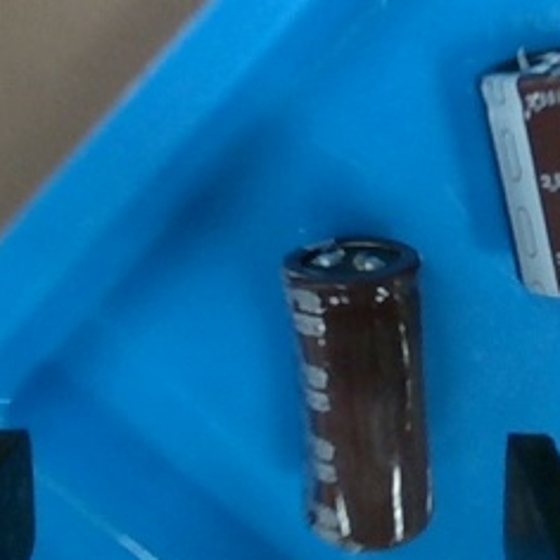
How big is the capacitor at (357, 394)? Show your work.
True size ≈ 6.4 cm
Edges: (349, 238), (366, 548)
Size in pixels = √((366 - 349)² + (548 - 238)²) = 310 px
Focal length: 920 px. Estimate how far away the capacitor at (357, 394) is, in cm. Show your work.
Distance from the camera = focal length × true size / size in pixels = 920 × 6.4 / 310 = 19.0 cm
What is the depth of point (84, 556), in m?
0.22
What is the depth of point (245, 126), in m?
0.20
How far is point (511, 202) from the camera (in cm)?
18.4
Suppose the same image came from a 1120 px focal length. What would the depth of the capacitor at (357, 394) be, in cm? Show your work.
Distance from the camera = focal length × true size / size in pixels = 1120 × 6.4 / 310 = 23.1 cm
